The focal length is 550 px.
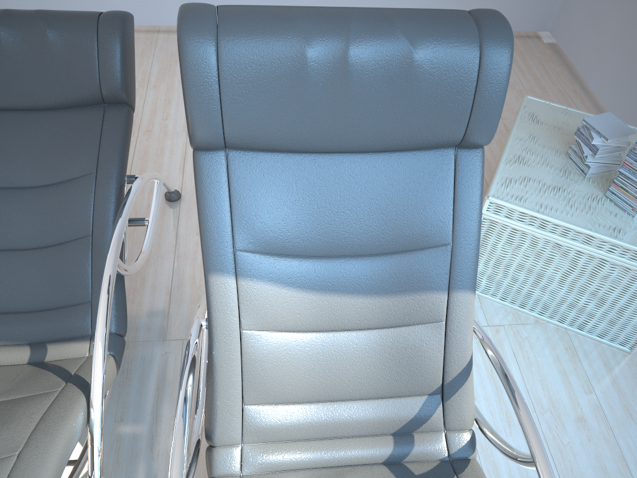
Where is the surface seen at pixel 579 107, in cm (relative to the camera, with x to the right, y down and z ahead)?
(155, -78, 327)

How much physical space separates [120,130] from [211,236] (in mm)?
698

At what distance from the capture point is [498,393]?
1995mm

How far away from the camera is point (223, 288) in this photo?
4.30ft

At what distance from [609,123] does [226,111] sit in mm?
1481

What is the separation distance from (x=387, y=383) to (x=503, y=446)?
1.03 feet

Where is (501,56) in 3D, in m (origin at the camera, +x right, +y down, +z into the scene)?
(0.40, -0.40, 1.21)

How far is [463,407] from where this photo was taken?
1.44 metres

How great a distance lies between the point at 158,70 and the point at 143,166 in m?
0.86

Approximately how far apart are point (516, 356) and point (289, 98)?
4.68 ft

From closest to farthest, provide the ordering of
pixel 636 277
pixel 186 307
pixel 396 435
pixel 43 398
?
pixel 43 398
pixel 396 435
pixel 636 277
pixel 186 307

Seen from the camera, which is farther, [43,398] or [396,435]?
[396,435]

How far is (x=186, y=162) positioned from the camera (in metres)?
2.72

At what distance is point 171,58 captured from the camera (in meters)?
3.34

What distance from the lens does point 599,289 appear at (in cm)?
202

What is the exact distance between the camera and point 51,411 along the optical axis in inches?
48.5

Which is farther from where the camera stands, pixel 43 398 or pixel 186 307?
pixel 186 307

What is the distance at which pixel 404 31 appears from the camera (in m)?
1.18

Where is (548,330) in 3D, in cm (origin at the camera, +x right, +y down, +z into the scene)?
(91, 36, 219)

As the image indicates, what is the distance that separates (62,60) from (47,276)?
67 centimetres

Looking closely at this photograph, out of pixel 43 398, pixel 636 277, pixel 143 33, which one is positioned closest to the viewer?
pixel 43 398

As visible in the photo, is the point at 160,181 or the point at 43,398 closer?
the point at 43,398

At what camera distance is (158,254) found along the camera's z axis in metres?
2.32
